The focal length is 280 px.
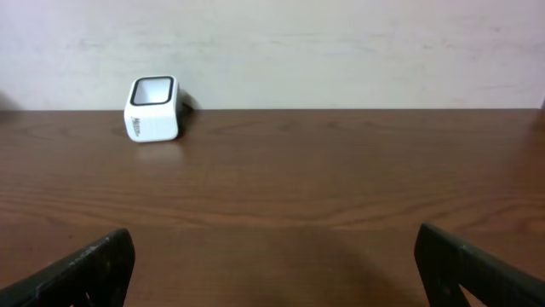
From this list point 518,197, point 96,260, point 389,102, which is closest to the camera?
point 96,260

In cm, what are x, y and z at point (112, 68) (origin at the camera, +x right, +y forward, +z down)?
(-32.7, 57.1, -17.4)

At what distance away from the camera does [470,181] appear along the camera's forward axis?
370mm

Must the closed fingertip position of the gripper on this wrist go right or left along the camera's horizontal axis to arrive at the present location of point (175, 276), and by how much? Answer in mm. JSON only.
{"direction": "left", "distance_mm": 90}

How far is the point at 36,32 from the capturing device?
1.778 feet

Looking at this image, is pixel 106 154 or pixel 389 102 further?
pixel 389 102

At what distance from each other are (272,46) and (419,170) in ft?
1.113

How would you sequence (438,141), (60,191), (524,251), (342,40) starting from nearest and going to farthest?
1. (524,251)
2. (60,191)
3. (438,141)
4. (342,40)

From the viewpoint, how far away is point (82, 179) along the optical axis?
41.1 cm

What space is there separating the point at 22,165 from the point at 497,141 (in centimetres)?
78.4

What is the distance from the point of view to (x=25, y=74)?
0.589m

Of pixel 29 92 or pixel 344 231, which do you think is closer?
pixel 344 231

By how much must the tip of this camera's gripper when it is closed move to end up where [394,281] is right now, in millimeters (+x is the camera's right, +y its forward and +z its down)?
(115, 157, 84)

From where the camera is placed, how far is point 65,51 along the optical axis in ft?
1.831

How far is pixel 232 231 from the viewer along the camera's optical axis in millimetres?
311

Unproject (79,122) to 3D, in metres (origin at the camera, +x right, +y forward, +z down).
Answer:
(-0.402, 0.578, -0.063)

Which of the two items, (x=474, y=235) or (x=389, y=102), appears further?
(x=389, y=102)

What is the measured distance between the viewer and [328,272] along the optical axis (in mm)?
263

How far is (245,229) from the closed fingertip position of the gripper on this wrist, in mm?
224

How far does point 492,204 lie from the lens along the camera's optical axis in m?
0.332

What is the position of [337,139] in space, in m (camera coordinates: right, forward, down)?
(0.117, 0.481, -0.023)

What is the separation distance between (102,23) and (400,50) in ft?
1.877

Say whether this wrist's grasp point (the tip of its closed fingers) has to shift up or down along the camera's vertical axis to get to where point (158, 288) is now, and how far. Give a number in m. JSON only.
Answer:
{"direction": "down", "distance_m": 0.091}

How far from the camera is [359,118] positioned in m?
0.548

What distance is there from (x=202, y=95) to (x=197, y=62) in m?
0.068

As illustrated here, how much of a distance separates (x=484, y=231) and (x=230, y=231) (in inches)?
10.96

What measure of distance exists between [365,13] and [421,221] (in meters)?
0.374
